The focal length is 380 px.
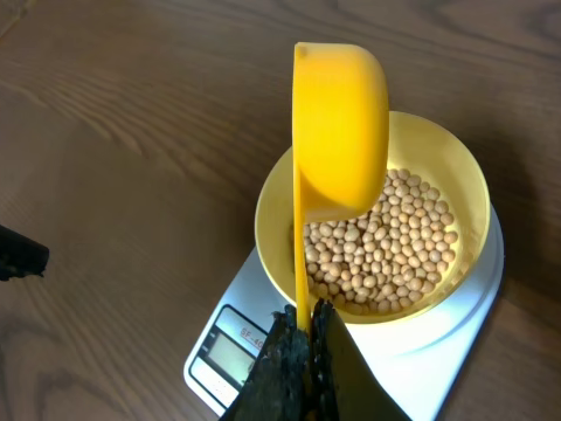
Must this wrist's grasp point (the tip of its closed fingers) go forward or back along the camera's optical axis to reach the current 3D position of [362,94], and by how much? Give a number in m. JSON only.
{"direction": "forward", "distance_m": 0.018}

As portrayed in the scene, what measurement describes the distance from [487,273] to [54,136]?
509mm

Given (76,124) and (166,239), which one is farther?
(76,124)

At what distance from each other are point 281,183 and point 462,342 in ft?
0.445

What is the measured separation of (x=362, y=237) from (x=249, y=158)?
6.42 inches

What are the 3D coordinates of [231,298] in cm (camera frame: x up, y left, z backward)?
(-6.2, 3.4, -27.0)

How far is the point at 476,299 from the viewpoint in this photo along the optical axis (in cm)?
19.8

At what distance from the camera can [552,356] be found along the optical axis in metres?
0.203

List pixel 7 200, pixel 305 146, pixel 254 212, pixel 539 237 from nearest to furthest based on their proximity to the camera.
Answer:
pixel 305 146 → pixel 539 237 → pixel 254 212 → pixel 7 200

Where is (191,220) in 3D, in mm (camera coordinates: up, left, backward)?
(-9, 80, -345)

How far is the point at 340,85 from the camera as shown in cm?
11.3

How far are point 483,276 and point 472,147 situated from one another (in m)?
0.113

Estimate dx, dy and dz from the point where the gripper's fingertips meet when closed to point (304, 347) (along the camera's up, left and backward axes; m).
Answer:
(0.007, -0.001, 0.018)

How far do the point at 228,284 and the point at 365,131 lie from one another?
0.218m

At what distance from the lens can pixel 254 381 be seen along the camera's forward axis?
6.5cm

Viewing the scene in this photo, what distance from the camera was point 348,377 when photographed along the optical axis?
0.063 m

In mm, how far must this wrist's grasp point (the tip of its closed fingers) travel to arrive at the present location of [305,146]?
55

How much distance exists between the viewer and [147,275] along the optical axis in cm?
33.8

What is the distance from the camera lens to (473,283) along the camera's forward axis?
7.79 inches

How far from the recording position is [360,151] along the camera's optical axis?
0.112 metres

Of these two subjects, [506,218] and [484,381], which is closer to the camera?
[484,381]

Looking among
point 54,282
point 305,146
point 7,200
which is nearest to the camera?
point 305,146

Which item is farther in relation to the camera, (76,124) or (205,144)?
(76,124)

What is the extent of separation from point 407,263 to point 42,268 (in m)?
0.190

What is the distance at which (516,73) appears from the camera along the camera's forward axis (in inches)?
11.12

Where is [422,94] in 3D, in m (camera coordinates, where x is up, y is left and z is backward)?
(0.096, -0.118, -0.307)

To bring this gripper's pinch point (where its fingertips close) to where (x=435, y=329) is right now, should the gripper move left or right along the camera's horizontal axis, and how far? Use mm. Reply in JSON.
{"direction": "right", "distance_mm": 79}
